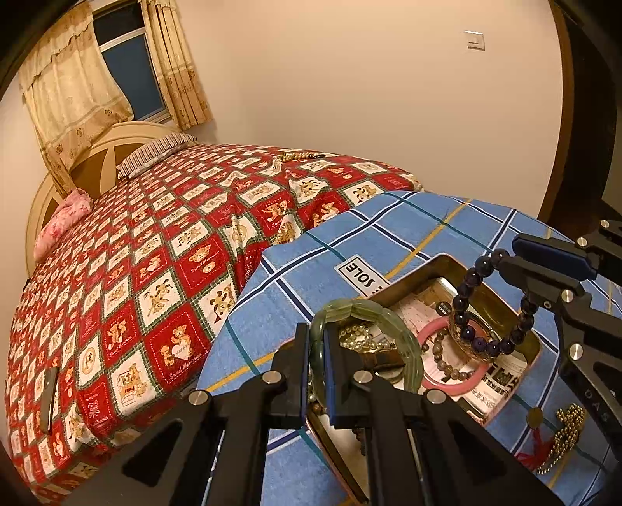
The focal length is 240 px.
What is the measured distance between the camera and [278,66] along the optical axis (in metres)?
1.319

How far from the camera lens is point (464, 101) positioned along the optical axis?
755 mm

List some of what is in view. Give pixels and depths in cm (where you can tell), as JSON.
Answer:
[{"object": "dark purple bead bracelet", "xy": [486, 311]}, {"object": "pink bangle", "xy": [447, 383]}, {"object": "open gold metal tin", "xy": [412, 274], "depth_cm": 21.6}, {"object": "red tassel charm", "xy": [544, 450]}, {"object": "pale green jade bangle", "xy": [389, 319]}, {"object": "blue plaid cloth", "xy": [311, 273], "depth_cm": 27.3}]

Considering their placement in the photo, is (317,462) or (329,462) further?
(317,462)

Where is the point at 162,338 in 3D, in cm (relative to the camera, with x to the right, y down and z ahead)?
(-20.6, 9.5, 26.8)

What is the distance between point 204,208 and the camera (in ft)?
1.647

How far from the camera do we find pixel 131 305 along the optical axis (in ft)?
1.002

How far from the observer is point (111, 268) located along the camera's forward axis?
1.386ft

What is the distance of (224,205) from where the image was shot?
0.462m

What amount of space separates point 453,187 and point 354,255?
3.918ft

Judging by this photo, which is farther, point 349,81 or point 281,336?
point 349,81

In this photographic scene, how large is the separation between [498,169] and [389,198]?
1.009 meters

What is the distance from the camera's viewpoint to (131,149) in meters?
1.287

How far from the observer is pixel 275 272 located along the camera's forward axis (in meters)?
0.278

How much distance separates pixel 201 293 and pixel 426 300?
0.291 metres

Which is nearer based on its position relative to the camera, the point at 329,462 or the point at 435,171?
the point at 329,462

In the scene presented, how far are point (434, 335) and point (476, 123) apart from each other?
3.809ft

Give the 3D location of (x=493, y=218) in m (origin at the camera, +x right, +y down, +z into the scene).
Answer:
(0.282, -0.077, 0.290)
